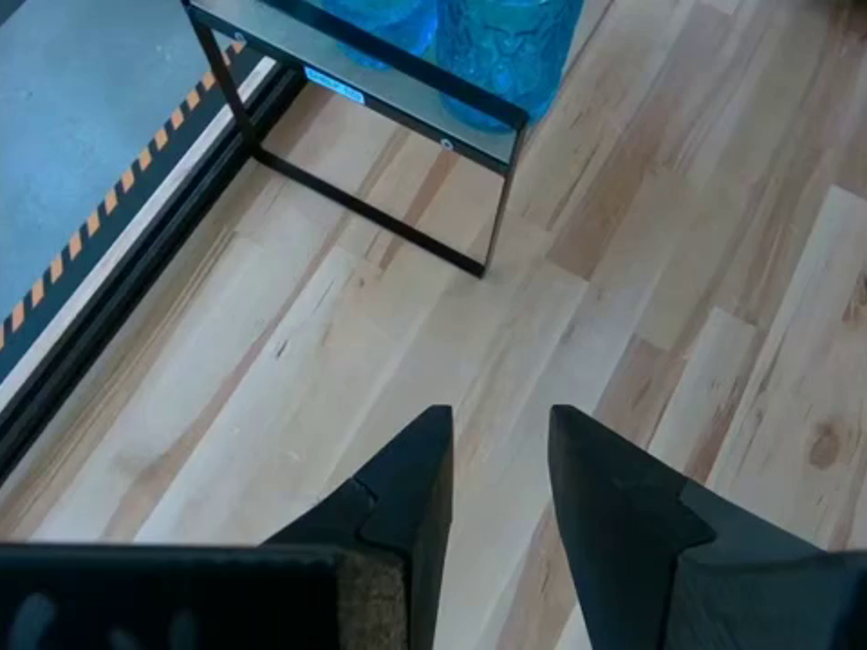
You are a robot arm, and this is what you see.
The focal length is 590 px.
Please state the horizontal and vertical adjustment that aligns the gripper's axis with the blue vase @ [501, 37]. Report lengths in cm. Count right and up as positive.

[0.8, 8.7]

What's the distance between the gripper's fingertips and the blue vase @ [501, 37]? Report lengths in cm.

18.8

